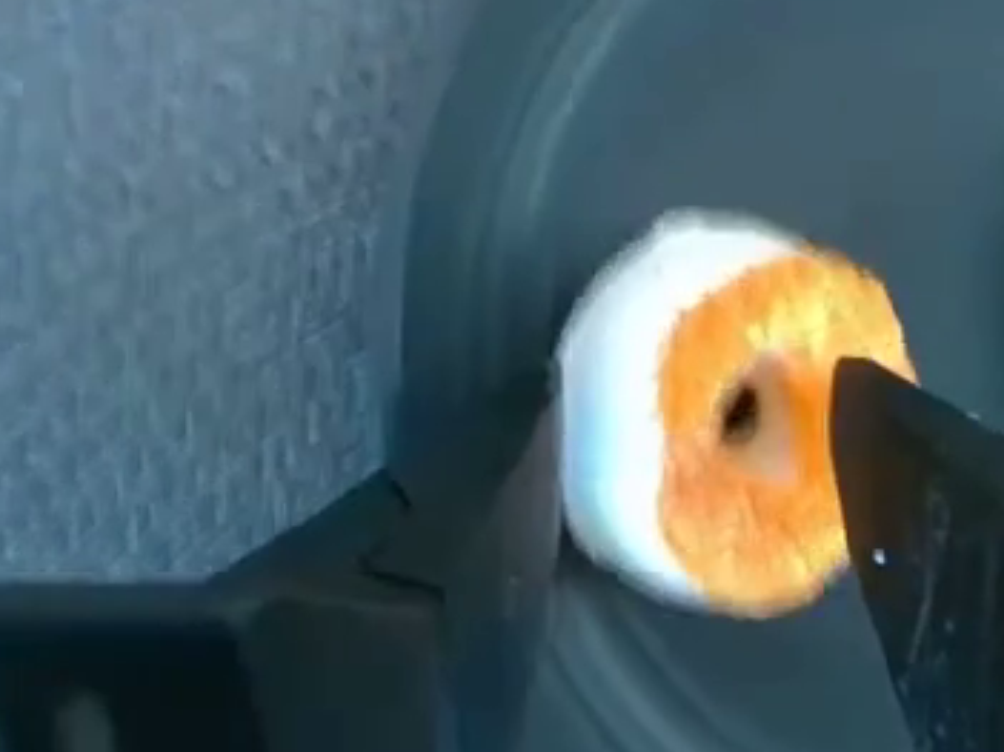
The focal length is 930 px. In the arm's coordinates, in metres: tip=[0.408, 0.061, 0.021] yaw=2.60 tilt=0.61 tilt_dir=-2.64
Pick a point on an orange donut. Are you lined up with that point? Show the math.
Orange donut: pixel (725, 444)
Where the gripper would land if it went straight down: (695, 418)
Offset right in the image ≈ 0.006 m
Offset up in the image ≈ -0.004 m
Image right, in the arm's axes = (cos(yaw), sin(yaw)) = (cos(2.60), sin(2.60)) = (-0.857, 0.516)
Image up, in the arm's axes = (-sin(yaw), cos(yaw)) = (-0.516, -0.857)
Move = offset right * image right + offset up * image up = 0.006 * (-0.857, 0.516) + (-0.004) * (-0.516, -0.857) = (-0.003, 0.007) m
New position = tip + move = (0.408, 0.061) + (-0.003, 0.007) = (0.405, 0.068) m
Length of the move = sqrt((-0.003)^2 + 0.007^2) = 0.008 m
Lined up (within 0.02 m)? 0.008 < 0.02, so yes
